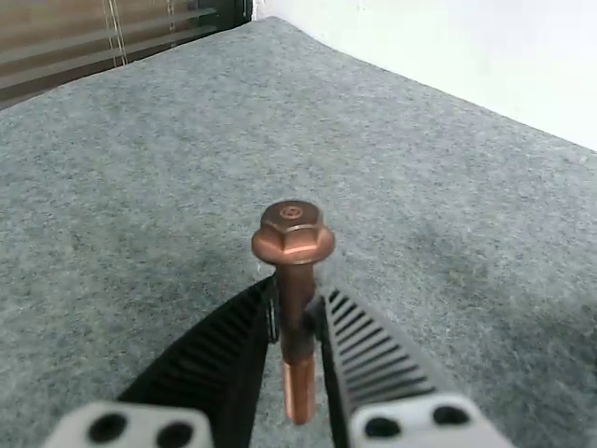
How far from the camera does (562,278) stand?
28.5cm

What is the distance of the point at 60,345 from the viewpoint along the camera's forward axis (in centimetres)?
22.9

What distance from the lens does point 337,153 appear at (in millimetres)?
367

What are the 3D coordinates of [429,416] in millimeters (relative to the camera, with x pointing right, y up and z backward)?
(25, -36, -79)

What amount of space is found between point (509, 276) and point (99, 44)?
0.463 meters

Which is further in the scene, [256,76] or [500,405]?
[256,76]

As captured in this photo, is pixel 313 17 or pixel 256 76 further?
pixel 313 17

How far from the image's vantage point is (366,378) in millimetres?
92

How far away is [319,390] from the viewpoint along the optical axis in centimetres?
20.7

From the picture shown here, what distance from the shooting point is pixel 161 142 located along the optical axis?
361 mm

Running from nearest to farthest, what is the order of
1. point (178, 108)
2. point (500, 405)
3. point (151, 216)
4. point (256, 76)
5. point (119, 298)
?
point (500, 405) < point (119, 298) < point (151, 216) < point (178, 108) < point (256, 76)

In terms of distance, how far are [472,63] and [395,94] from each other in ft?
0.264

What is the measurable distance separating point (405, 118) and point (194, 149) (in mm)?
206

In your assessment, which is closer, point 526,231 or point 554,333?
point 554,333

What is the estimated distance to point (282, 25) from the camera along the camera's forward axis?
546mm

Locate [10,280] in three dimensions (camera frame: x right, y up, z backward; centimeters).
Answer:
(-17.4, -3.4, -25.5)

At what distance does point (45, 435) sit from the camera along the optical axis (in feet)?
0.649

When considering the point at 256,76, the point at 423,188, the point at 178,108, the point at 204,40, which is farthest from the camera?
the point at 204,40

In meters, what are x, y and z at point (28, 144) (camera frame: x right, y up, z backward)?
(-0.221, 0.066, -0.346)

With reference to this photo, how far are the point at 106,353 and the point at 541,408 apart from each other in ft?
0.762

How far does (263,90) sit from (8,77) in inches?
9.76

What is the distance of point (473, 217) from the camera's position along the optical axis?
321 millimetres

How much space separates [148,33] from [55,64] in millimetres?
115
